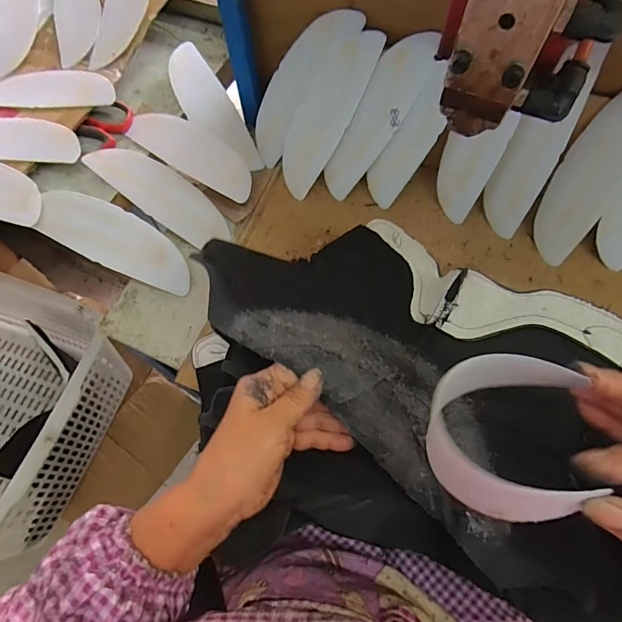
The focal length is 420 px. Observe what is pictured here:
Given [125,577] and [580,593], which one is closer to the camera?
[125,577]

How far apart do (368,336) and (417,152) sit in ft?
0.96

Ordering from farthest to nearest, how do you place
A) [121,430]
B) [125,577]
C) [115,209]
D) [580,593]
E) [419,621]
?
[121,430] → [115,209] → [419,621] → [580,593] → [125,577]

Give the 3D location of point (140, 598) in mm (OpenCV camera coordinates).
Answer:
(-103, 173, 255)

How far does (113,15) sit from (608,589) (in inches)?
35.15

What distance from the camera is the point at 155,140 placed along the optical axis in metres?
0.57

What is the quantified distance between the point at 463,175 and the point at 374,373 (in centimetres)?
32.4

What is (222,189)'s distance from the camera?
54.5 cm

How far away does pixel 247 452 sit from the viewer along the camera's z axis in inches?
10.77

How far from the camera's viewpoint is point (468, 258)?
0.53 meters

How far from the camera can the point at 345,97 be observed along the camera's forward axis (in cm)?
53.4

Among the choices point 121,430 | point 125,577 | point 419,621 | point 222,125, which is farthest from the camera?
point 121,430

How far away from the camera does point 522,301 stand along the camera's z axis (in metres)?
0.35

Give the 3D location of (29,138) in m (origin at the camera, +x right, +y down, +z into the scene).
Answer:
(-0.366, -0.224, 0.549)

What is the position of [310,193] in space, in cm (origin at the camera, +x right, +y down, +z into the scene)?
(-0.1, -16.1, 57.8)

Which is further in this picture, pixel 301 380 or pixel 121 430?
pixel 121 430

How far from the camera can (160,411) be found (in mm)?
834

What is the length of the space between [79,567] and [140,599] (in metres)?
0.04

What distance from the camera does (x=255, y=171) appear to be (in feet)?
1.96

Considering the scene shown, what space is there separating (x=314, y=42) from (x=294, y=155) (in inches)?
5.30

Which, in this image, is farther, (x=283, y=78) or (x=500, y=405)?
(x=283, y=78)

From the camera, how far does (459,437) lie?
33.7 centimetres

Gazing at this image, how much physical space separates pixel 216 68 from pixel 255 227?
0.880 feet
